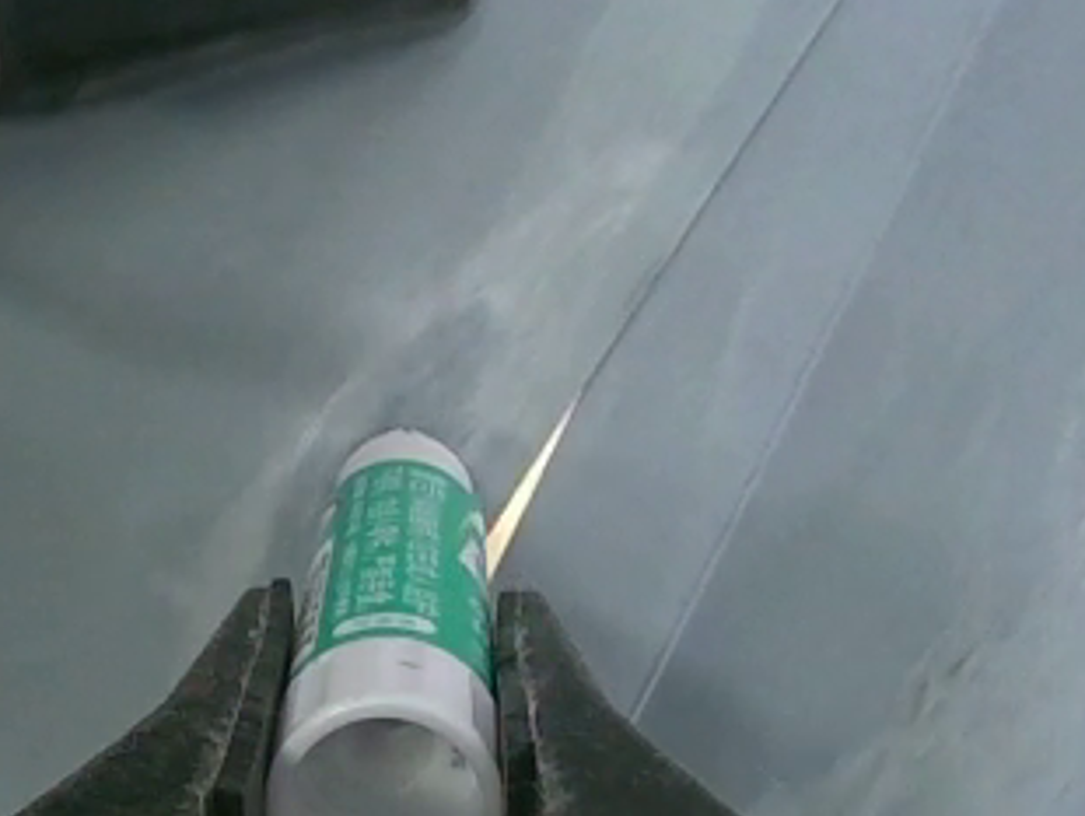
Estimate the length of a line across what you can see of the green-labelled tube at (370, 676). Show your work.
Actual size ≈ 1.9 cm
Edge pixels: (289, 681), (495, 670)
Apparent size = √((495 - 289)² + (681 - 670)²) = 206 px
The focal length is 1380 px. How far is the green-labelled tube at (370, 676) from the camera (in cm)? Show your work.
Depth = focal length · actual size / apparent size = 1380 · 1.9 / 206 = 12.7 cm
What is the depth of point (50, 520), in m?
0.182
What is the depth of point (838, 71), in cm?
18.0
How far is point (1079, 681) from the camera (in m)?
0.177
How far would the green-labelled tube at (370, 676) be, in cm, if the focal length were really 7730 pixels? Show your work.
Depth = focal length · actual size / apparent size = 7730 · 1.9 / 206 = 71.3 cm
